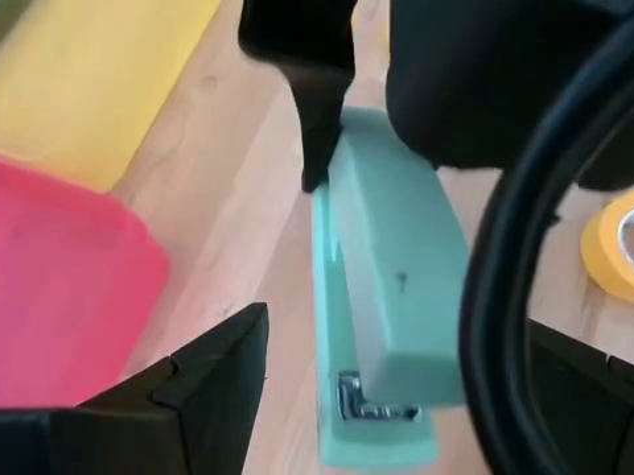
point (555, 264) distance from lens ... 25 cm
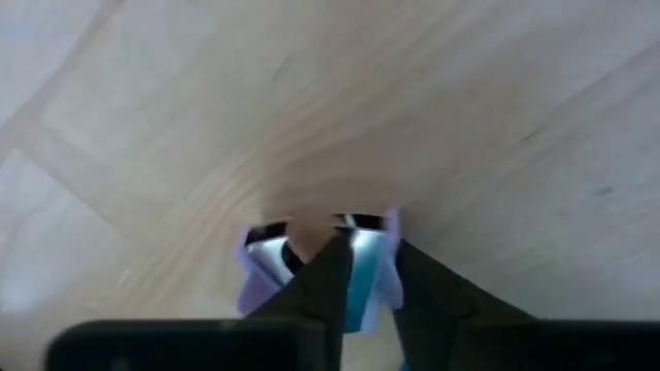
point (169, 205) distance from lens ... 12 cm
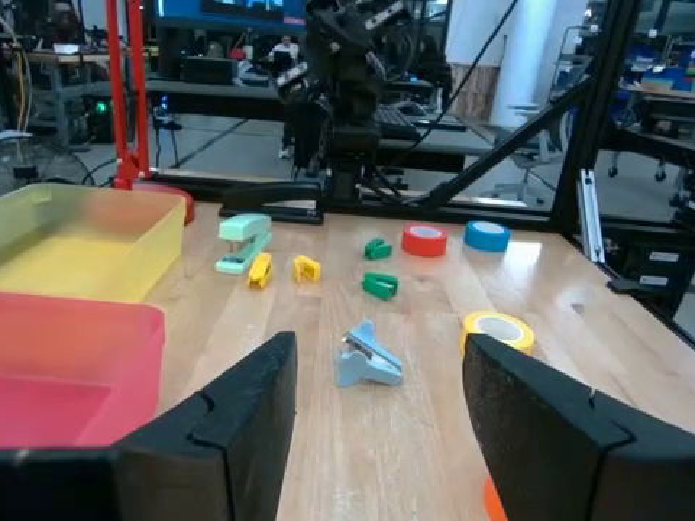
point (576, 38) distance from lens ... 451 cm
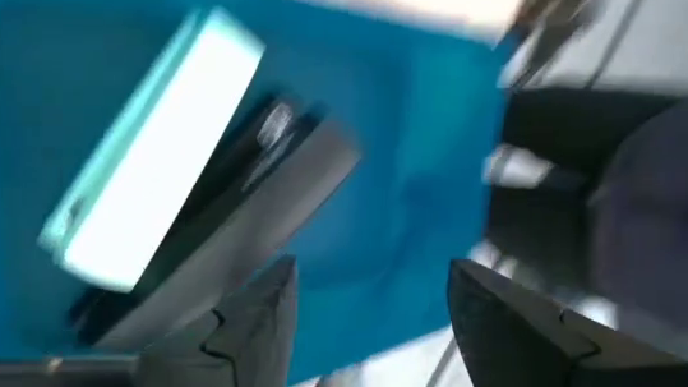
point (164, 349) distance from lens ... 6 cm
